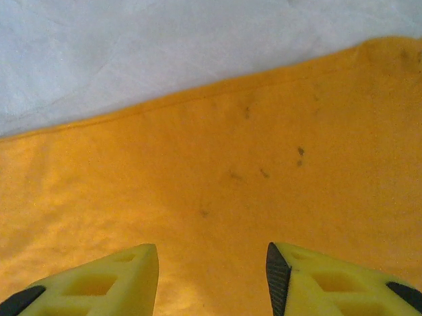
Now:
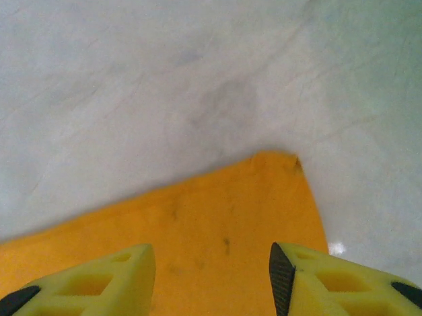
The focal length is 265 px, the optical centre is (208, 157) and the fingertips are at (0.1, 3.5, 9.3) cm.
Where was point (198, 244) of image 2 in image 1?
[267, 150]
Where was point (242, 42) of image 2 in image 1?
out of view
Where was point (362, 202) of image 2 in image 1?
out of view
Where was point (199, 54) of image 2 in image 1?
out of view
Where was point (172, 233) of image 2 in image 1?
[240, 133]
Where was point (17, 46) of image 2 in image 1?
out of view
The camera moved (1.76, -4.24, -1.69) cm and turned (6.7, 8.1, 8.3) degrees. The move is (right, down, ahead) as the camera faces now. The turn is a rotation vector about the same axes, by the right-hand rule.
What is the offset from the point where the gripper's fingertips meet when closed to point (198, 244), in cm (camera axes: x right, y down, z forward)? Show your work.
Same point in image 1: (267, 150)
Lens distortion: small
With the camera's turn undone = (267, 150) rotated by (-6.7, -8.1, -8.3) degrees = (229, 175)
Disparity in y = 175 - 244 = -69 px
Pixels from centre = 175 - 157 = 18 px
Depth = (focal length * move down - pixels from centre * move ahead) / disparity = (265 * (-4.24) - 18 * (-1.69)) / (-69) = (-1123.6 - (-30.42)) / (-69) = -1093.18 / (-69) = 15.8 cm
Right of the camera = (x - centre x) * depth / focal length = (198 - 208) * 15.8 / 265 = -0.6 cm
Down from the camera = (y - centre y) * depth / focal length = (244 - 157) * 15.8 / 265 = 5.2 cm
From the fingertips = (right, down, depth) - fingertips = (-0.6, 5.2, 15.8) - (0.1, 3.5, 9.3) = (-0.7, 1.7, 6.5) cm
If I closed now, would that point be between the fingertips? no
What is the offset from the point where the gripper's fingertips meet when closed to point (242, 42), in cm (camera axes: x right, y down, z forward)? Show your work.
Same point in image 1: out of view, so can't triangulate
Depth by eye ≈ 13.4 cm
Right of the camera = (x - centre x) * depth / focal length = (242 - 208) * 13.4 / 265 = 1.7 cm
Down from the camera = (y - centre y) * depth / focal length = (42 - 157) * 13.4 / 265 = -5.8 cm
From the fingertips = (right, down, depth) - fingertips = (1.7, -5.8, 13.4) - (0.1, 3.5, 9.3) = (1.6, -9.3, 4.1) cm
If I closed now, would that point be between the fingertips? no
